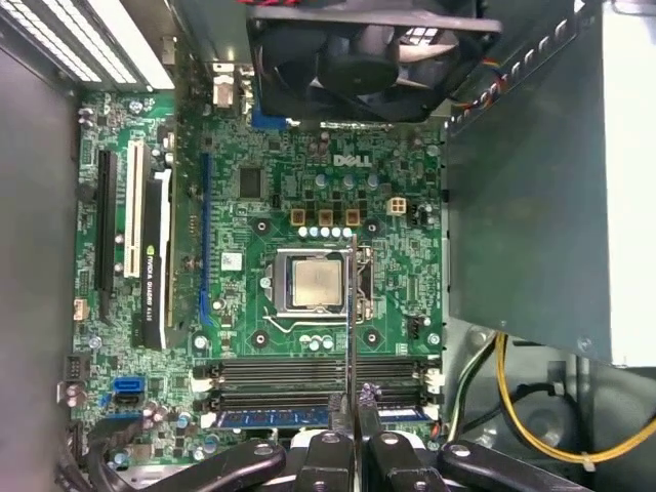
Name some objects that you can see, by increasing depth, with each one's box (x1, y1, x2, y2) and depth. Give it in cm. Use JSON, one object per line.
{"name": "black cooling fan", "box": [248, 0, 501, 122], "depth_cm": 17.0}
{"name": "green motherboard", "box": [65, 59, 443, 464], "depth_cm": 27.0}

